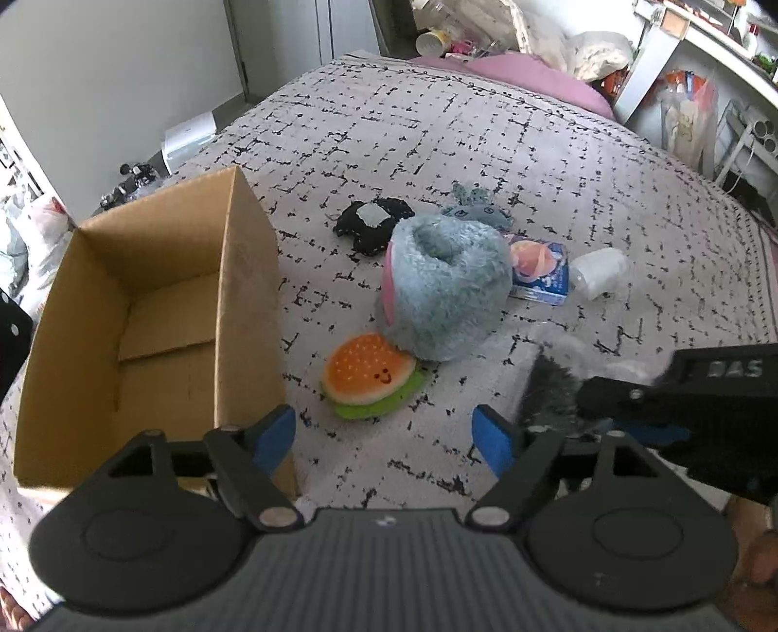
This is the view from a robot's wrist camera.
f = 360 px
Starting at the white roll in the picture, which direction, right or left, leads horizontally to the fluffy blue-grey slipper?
Left
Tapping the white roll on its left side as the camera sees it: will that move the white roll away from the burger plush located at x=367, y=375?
Yes
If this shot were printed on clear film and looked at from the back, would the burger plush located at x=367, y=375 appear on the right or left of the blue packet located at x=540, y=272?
Right
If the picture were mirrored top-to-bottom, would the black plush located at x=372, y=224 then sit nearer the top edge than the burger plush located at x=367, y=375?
No
